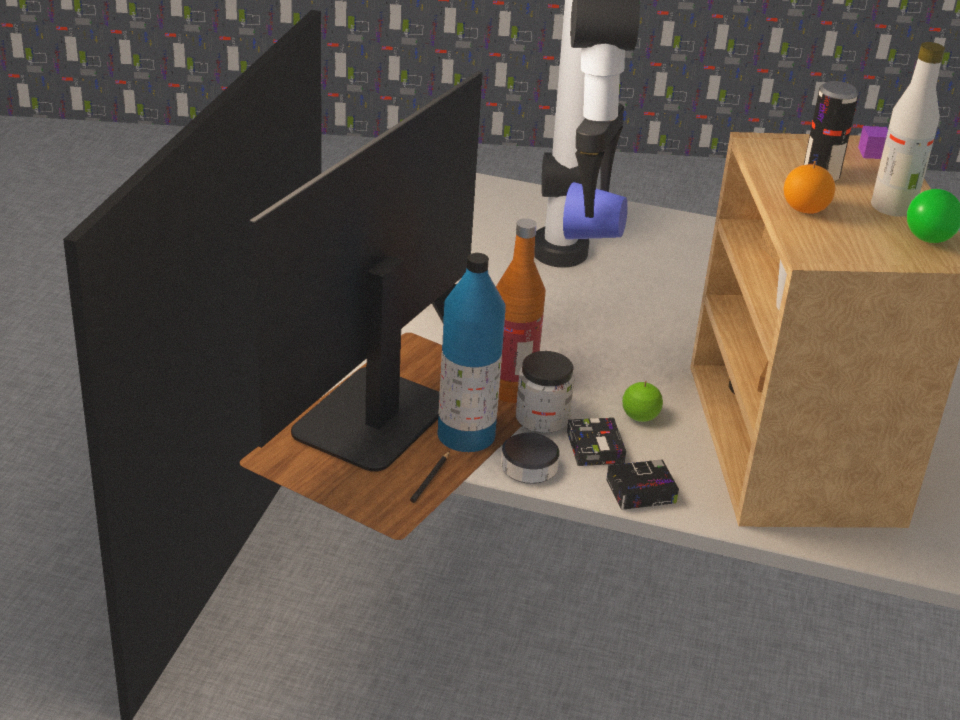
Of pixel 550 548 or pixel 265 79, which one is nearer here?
pixel 265 79

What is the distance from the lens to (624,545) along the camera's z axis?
311.0 cm

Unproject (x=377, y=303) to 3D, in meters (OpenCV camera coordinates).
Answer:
(-0.146, -0.080, 2.066)

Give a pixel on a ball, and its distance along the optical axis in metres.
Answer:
(934, 215), 1.862 metres

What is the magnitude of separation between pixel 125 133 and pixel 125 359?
2.439 m

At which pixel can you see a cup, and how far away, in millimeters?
(602, 219), 2118 millimeters

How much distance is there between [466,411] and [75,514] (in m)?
1.299

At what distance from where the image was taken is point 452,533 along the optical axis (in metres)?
3.109

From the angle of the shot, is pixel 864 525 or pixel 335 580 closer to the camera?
pixel 864 525

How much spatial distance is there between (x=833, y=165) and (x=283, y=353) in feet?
2.620

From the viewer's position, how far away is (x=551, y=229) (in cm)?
261.9

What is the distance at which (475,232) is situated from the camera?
2.721 meters

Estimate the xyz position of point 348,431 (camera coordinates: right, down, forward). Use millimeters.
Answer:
(-197, 107, 2182)

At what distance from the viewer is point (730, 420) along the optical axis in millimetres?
2249

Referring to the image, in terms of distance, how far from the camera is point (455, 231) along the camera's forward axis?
2260 mm

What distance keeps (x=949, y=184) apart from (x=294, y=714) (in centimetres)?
293.0

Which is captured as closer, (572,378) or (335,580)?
(572,378)

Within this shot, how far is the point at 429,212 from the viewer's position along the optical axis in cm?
215.9

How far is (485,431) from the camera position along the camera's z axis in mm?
2163
